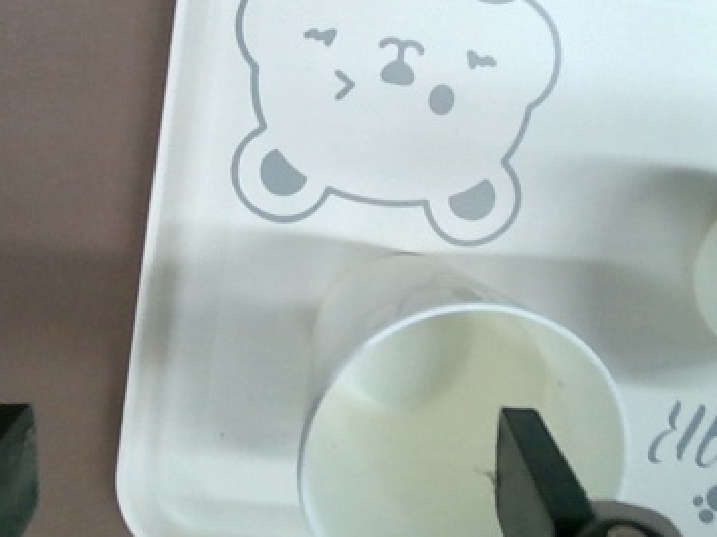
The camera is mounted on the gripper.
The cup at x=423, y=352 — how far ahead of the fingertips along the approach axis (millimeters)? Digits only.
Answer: 93
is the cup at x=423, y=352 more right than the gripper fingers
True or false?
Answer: true
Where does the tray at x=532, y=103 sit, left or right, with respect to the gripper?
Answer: right
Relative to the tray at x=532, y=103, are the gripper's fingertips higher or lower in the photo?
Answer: lower
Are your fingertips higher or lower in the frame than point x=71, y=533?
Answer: higher
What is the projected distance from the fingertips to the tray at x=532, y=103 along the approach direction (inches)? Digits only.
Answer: 3.7
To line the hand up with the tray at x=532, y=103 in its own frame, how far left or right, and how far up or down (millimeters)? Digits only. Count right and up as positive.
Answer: (80, 70)
